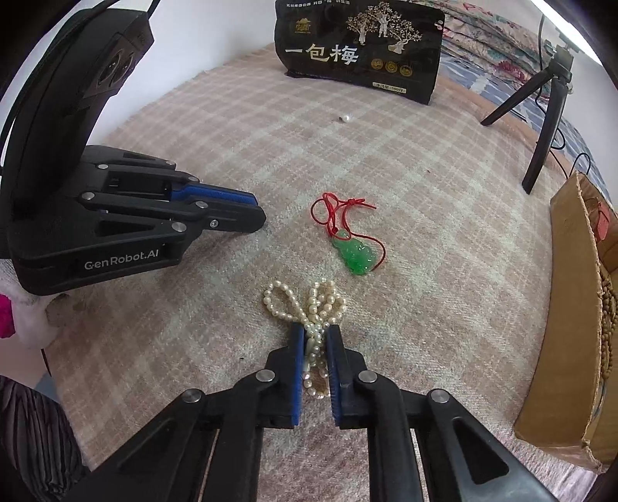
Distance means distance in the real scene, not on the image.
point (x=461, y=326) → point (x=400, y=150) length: 0.154 m.
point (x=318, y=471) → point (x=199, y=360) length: 0.089 m.
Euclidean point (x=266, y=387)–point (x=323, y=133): 0.210 m.
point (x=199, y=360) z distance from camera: 0.117 m.
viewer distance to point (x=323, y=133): 0.196 m.
